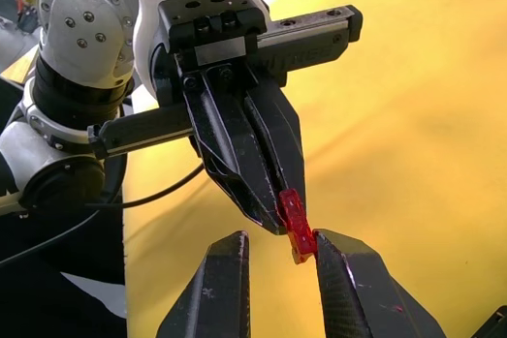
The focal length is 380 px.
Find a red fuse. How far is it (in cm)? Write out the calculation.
Location: (297, 227)
Opposite edges: (287, 188), (308, 259)
Span in pixels = √((308 − 287)² + (259 − 188)²) = 74 px
True span ≈ 2.0 cm
Depth = focal length × true span / span in pixels = 380 × 2.0 / 74 = 10.3 cm
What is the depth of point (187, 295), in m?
0.07
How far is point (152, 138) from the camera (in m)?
0.16
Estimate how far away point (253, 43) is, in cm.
14.0
